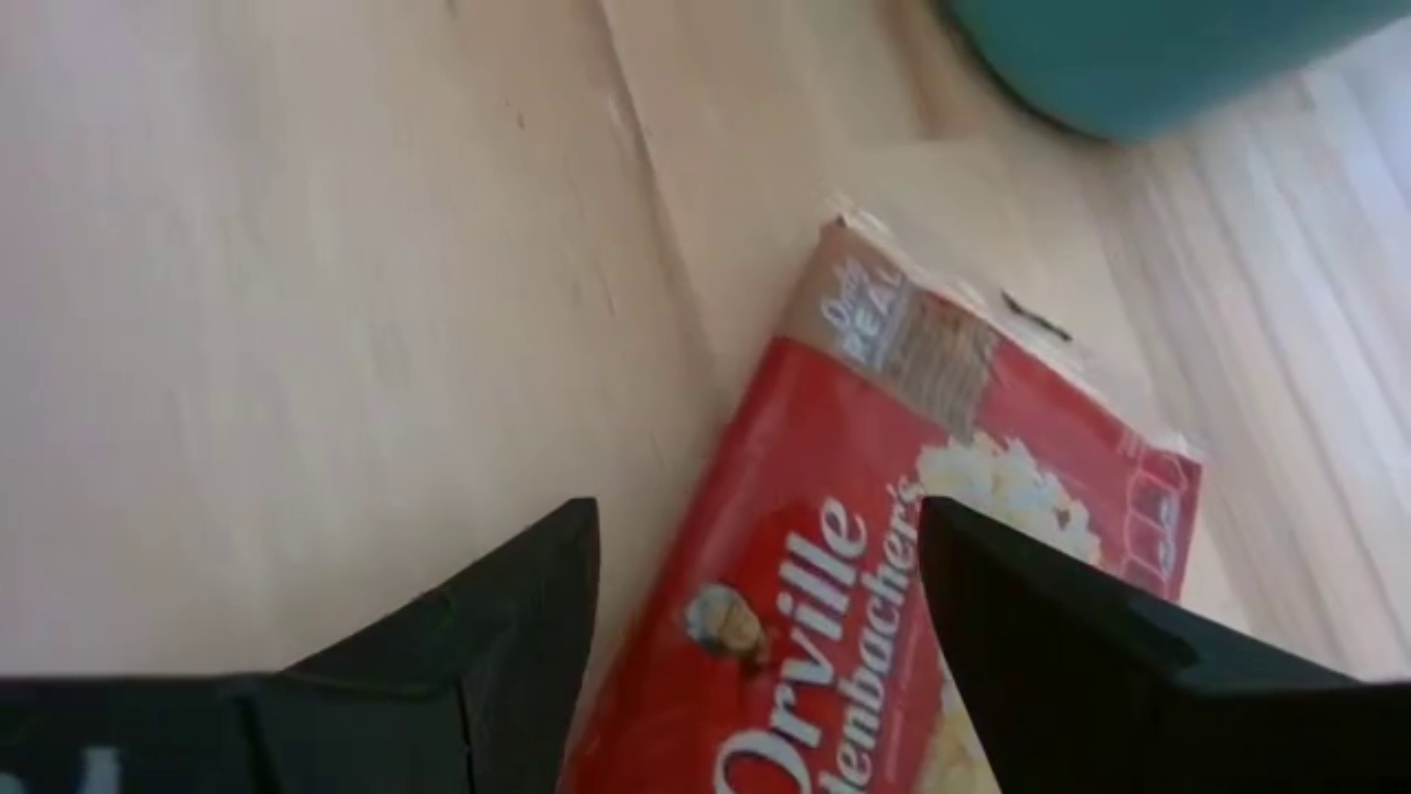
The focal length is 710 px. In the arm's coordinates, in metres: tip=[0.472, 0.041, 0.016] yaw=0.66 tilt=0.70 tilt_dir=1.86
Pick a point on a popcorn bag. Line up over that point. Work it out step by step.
Popcorn bag: at (777, 693)
Where the gripper would land: (759, 524)
Error right in the image ~ 0.002 m
Error up in the image ~ -0.025 m
Image right, in the arm's axes = (cos(yaw), sin(yaw)) = (cos(0.66), sin(0.66)) = (0.790, 0.613)
Image up, in the arm's axes = (-sin(yaw), cos(yaw)) = (-0.613, 0.790)
Move = error right * image right + error up * image up = 0.002 * (0.790, 0.613) + (-0.025) * (-0.613, 0.790) = (0.017, -0.019) m
Goal = tip + move = (0.472, 0.041) + (0.017, -0.019) = (0.489, 0.022) m
Length of the move = sqrt(0.017**2 + (-0.019)**2) = 0.025 m
Lined up before the move (within 0.02 m)? 0.025 >= 0.02, so no
